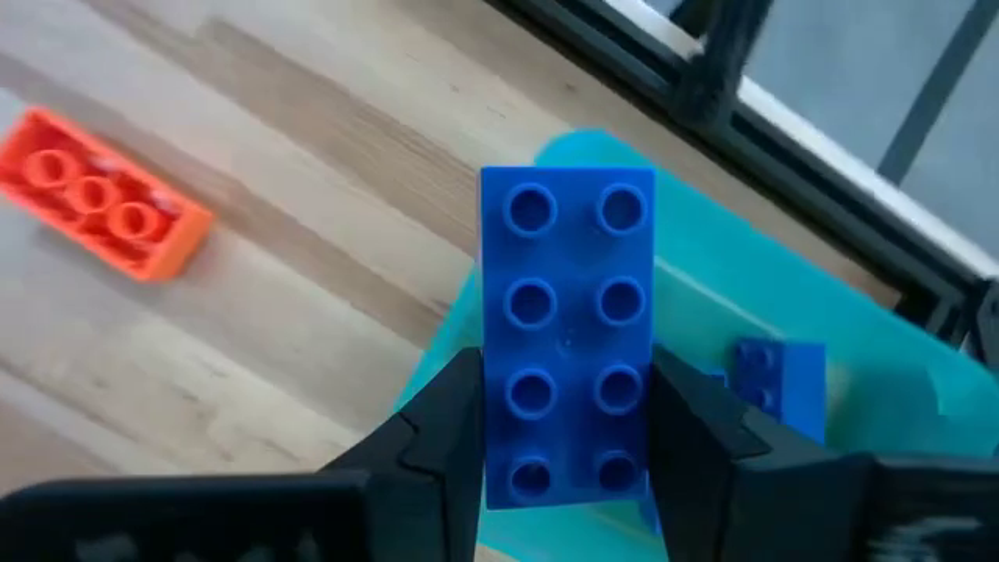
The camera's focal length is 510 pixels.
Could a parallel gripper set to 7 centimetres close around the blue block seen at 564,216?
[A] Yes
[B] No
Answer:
[A] Yes
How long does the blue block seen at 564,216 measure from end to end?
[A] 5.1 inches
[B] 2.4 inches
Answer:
[B] 2.4 inches
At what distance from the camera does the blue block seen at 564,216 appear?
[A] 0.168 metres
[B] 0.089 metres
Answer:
[B] 0.089 metres
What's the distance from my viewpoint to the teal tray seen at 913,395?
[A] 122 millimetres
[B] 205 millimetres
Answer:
[B] 205 millimetres
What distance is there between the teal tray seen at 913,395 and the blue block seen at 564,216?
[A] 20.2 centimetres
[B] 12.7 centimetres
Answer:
[A] 20.2 centimetres
